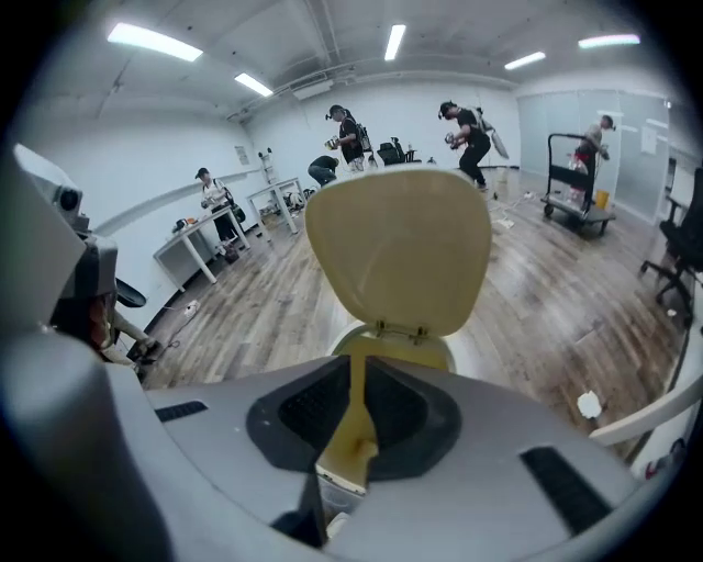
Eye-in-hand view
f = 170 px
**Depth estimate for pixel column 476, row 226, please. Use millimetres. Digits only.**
116

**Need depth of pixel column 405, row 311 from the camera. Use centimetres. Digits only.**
23.9

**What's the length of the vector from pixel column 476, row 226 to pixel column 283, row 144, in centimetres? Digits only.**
553.6

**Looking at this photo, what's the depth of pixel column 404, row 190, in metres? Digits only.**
0.124

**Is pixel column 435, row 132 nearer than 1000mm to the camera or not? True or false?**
false

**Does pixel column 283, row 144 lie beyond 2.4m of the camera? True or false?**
true

